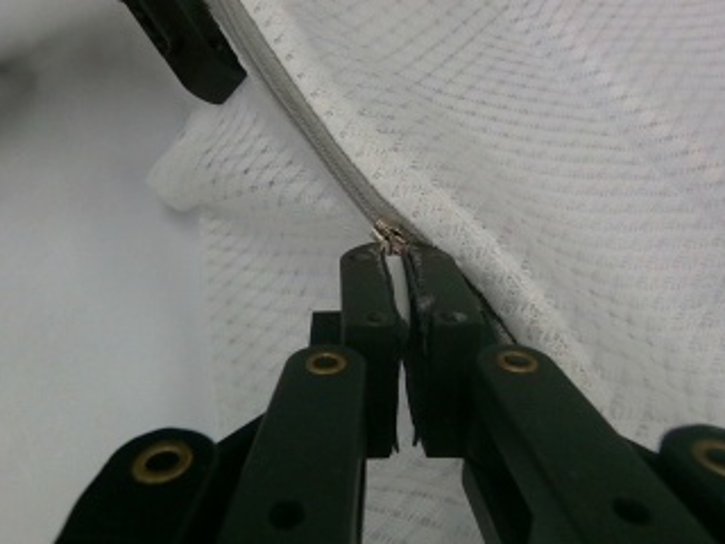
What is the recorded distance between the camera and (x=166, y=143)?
0.217 metres

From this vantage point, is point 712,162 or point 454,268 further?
point 712,162

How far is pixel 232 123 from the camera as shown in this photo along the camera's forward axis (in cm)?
15.9

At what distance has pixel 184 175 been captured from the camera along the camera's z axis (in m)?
0.182

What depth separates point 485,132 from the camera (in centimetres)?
16.4

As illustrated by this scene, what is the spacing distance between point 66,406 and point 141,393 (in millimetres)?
30

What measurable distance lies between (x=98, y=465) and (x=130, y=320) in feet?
0.163

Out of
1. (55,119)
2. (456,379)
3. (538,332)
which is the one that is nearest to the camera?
(456,379)

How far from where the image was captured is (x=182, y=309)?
0.174 meters

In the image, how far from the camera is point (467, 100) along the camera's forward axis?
0.557 ft

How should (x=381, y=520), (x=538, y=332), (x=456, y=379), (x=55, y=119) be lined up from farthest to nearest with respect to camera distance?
(x=55, y=119)
(x=381, y=520)
(x=538, y=332)
(x=456, y=379)

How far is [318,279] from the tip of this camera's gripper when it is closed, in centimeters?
5.5

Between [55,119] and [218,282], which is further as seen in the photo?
[55,119]

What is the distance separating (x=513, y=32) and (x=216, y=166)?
122 millimetres

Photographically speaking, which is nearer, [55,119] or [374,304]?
[374,304]

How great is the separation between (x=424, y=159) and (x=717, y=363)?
88 millimetres

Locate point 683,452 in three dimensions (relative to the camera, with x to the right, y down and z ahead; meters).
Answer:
(0.037, 0.021, 0.057)

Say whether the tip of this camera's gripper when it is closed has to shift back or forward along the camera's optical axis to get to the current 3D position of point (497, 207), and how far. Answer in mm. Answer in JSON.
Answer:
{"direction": "forward", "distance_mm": 20}

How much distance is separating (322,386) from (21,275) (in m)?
0.197

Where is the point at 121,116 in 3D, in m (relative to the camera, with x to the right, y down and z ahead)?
(-0.116, -0.075, 0.236)

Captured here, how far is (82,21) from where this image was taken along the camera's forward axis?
285 millimetres

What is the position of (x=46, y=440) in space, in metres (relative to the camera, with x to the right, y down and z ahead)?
(-0.107, 0.057, 0.166)

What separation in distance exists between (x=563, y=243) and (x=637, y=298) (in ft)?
0.077

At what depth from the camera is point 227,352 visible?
0.527 feet

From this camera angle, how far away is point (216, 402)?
153mm

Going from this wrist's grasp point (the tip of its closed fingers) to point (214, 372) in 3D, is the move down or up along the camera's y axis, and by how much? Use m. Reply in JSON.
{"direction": "down", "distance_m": 0.024}

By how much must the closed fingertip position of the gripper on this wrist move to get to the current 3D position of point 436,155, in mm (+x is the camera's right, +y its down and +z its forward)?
(10, -39, 18)
